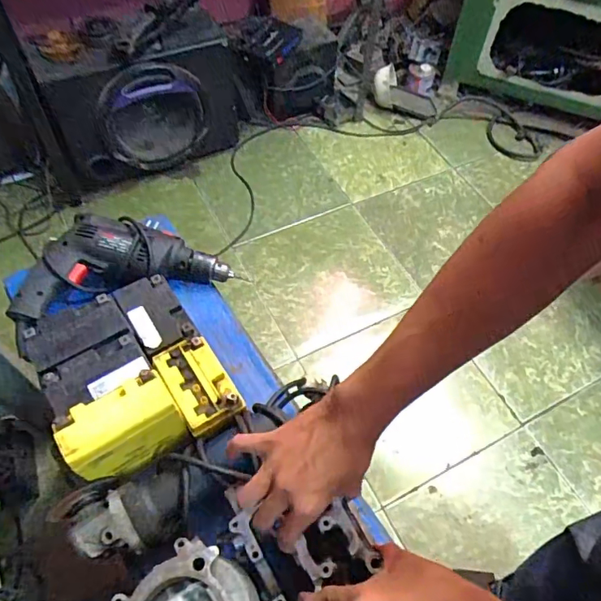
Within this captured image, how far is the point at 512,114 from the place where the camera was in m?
1.68

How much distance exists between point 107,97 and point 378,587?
128.1 centimetres

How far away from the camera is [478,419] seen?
1149 millimetres

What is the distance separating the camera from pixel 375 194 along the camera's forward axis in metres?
1.52

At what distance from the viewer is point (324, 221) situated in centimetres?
144.5

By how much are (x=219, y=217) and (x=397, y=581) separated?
47.06 inches

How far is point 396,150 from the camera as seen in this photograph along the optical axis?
1612 mm

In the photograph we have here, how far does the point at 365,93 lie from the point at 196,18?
25.71 inches

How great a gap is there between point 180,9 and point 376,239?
0.79 m

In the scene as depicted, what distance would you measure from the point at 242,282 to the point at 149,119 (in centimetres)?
51.9

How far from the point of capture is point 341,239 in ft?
4.67

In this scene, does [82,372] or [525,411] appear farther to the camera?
[525,411]

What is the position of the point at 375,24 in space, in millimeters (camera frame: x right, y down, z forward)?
(263, -958, 1760)

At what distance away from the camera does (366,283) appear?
1.36m

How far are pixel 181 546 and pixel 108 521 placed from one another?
0.08m

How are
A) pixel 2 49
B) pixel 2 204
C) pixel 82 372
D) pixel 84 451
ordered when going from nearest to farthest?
pixel 84 451 < pixel 82 372 < pixel 2 49 < pixel 2 204

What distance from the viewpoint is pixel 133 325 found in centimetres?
62.1

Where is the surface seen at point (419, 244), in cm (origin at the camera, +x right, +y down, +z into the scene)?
(34.0, -15.8, 141.2)

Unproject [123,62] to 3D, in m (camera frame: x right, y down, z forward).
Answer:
(-0.421, -0.569, 1.232)

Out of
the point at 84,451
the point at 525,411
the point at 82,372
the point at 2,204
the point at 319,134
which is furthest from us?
the point at 319,134

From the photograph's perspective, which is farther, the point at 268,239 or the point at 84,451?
the point at 268,239

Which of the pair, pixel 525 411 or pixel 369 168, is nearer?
pixel 525 411

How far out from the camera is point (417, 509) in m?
1.02
